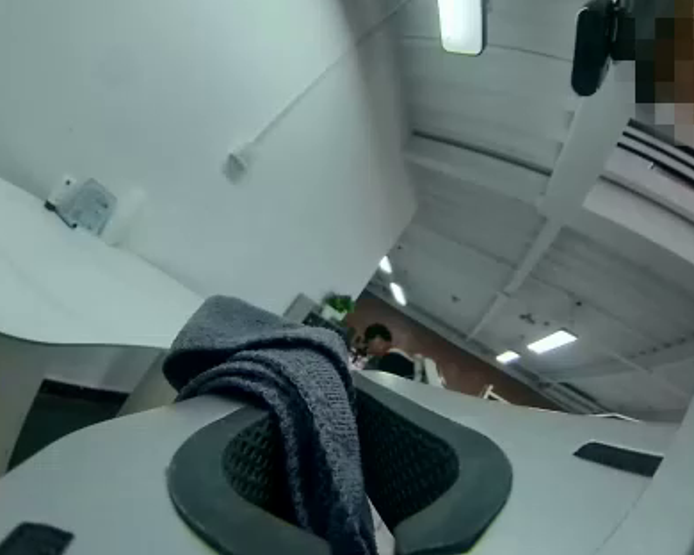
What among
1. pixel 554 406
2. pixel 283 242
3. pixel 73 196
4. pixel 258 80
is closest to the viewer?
pixel 73 196

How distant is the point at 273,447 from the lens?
0.087m

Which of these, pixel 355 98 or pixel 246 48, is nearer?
pixel 246 48

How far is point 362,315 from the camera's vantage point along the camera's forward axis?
5.513 metres

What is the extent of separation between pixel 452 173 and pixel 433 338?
4.365 meters

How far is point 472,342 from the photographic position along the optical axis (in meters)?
5.416

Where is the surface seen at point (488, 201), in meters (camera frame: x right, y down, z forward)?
(1.253, -0.637, 2.197)

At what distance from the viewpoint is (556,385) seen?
15.037ft

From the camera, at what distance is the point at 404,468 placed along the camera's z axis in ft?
0.259

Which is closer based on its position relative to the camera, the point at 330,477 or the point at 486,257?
the point at 330,477

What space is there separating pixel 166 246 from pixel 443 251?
3.176 m

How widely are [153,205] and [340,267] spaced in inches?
58.67

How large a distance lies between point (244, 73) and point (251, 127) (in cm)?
21.6

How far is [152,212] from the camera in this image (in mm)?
817

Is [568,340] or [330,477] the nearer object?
[330,477]

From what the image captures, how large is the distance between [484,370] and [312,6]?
6.218 m

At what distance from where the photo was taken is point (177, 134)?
743 mm

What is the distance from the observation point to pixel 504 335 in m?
4.432

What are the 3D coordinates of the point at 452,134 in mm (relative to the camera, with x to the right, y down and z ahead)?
(796, -1029, 1764)

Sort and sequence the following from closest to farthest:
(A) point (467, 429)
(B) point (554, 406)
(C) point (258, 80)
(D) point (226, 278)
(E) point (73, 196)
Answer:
(A) point (467, 429) → (E) point (73, 196) → (C) point (258, 80) → (D) point (226, 278) → (B) point (554, 406)

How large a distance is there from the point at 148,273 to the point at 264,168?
661mm

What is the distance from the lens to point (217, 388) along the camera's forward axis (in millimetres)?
90

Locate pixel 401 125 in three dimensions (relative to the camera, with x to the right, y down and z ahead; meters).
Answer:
(0.424, -1.126, 1.822)
